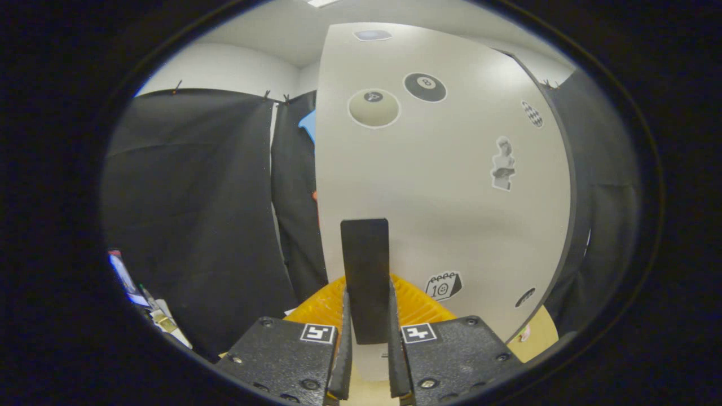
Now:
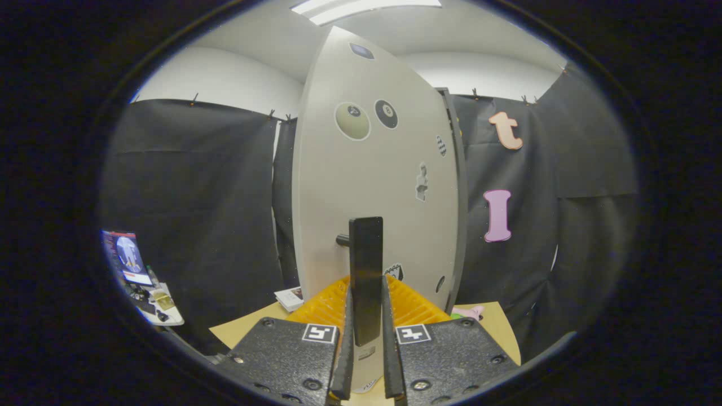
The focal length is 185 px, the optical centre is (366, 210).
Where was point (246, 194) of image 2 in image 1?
[240, 190]
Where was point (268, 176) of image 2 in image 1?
[265, 167]
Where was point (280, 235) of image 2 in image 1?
[285, 236]
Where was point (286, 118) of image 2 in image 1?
[284, 99]
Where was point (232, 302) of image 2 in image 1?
[237, 317]
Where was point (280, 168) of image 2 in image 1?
[279, 156]
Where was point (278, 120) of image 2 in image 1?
[275, 102]
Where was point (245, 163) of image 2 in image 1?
[236, 153]
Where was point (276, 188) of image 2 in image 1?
[275, 179]
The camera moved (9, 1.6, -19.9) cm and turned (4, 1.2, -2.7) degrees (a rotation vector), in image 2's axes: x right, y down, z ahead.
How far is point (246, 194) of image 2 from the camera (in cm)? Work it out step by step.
Same point in image 1: (240, 190)
Lens distortion: too large to triangulate
Depth by eye ≈ 97.7 cm
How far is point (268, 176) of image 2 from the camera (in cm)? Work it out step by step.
Same point in image 1: (265, 167)
Lens distortion: too large to triangulate
Depth by eye ≈ 110.6 cm
